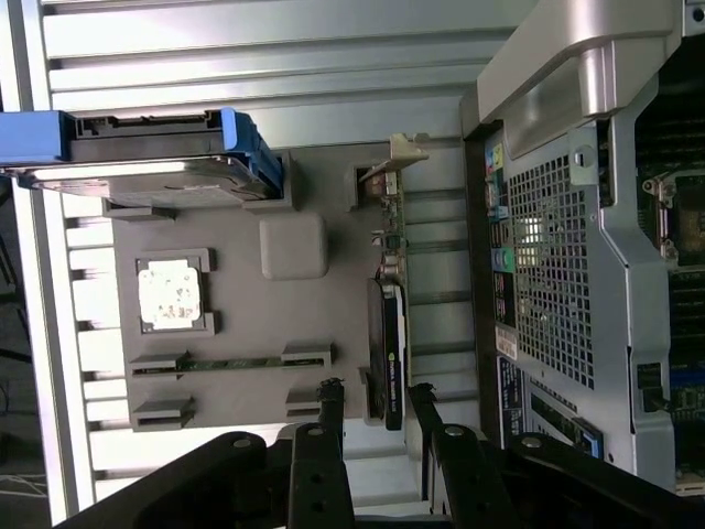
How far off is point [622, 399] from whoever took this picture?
Around 17.6 cm.
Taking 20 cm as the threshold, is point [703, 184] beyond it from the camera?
yes
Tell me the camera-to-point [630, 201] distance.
Roughly 18.2 cm from the viewpoint.
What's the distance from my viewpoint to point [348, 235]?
Estimated at 33.0 cm.
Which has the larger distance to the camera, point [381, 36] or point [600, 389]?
It's point [381, 36].
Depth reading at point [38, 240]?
About 33.2 cm.
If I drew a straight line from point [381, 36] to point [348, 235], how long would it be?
They're about 15.3 cm apart.
